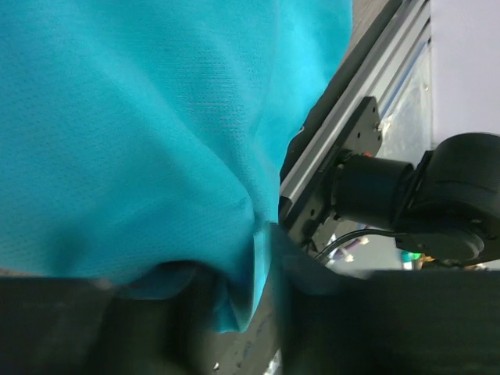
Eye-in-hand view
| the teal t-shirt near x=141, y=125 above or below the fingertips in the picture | Above. |
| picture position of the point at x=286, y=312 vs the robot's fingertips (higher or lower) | Lower. |
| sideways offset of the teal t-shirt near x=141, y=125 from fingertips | Left by 2.9 centimeters. |
